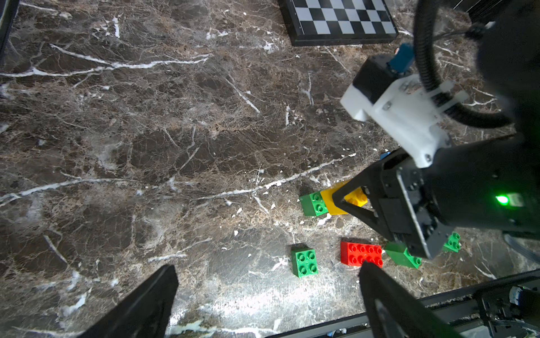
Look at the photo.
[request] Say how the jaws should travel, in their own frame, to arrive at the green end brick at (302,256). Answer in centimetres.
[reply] Right 5.6 centimetres; down 15.1 centimetres; forward 12.8 centimetres
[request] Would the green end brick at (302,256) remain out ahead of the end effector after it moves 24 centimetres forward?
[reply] No
